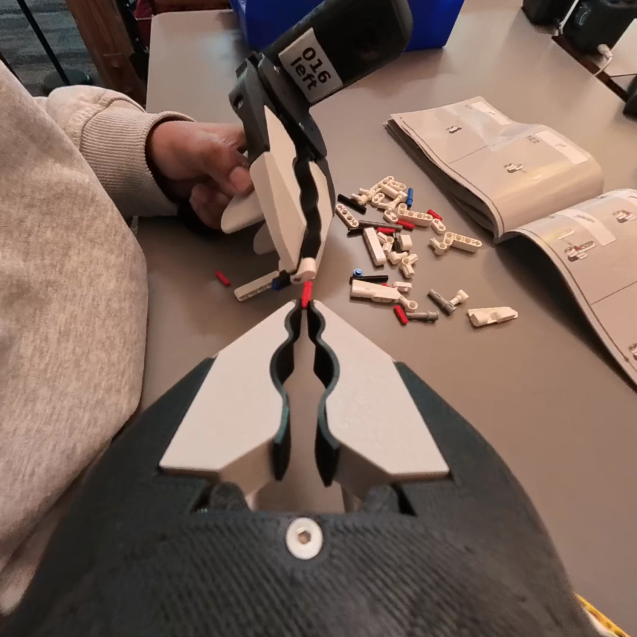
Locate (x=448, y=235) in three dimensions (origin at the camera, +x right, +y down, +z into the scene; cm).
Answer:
(11.3, -7.2, 27.4)

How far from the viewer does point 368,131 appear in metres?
0.352

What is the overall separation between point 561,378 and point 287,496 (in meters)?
0.206

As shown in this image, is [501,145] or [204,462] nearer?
[204,462]

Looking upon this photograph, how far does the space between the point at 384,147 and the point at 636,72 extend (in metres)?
0.399

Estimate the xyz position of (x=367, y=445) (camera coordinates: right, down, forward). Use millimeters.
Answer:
(11, 29, 69)

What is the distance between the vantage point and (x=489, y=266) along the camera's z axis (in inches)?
10.54

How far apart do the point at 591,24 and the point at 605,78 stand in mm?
77

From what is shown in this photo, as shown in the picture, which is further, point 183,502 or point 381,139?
point 381,139

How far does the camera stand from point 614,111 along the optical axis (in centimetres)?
39.4

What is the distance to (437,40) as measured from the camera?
442 mm

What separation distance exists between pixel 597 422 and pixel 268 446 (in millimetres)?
245

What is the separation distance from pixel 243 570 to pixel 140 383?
0.187 m

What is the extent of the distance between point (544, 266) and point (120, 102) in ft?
1.248

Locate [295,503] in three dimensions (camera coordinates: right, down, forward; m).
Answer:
(-0.014, 0.109, 0.173)

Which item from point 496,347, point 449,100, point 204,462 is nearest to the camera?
point 204,462

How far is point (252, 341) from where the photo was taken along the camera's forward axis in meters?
0.101

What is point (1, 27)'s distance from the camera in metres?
1.900

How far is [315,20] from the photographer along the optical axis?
0.194 m

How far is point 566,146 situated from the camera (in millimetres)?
310

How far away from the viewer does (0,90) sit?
15.9 centimetres

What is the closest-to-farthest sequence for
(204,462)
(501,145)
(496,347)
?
(204,462)
(496,347)
(501,145)

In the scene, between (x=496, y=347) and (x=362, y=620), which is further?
(x=496, y=347)
